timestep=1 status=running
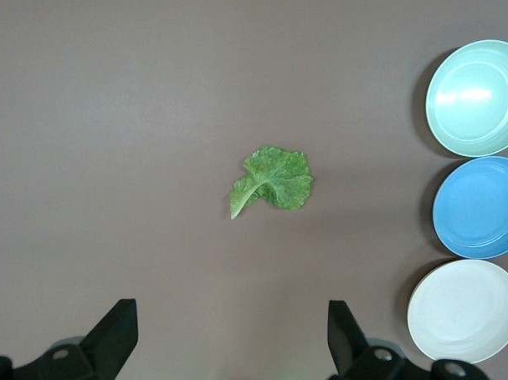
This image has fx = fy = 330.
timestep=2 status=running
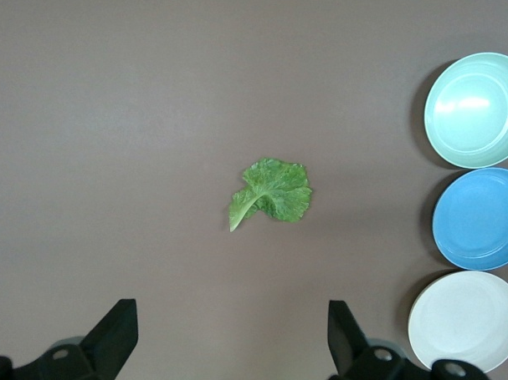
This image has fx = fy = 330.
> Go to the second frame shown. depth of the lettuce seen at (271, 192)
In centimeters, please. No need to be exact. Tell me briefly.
Maybe 60 centimeters.
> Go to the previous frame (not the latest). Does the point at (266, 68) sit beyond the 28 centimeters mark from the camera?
Yes.
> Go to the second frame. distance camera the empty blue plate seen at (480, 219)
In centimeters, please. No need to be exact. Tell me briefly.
It's roughly 62 centimeters from the lens.
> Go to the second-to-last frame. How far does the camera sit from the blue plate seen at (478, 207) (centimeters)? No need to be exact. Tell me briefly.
Maybe 62 centimeters.
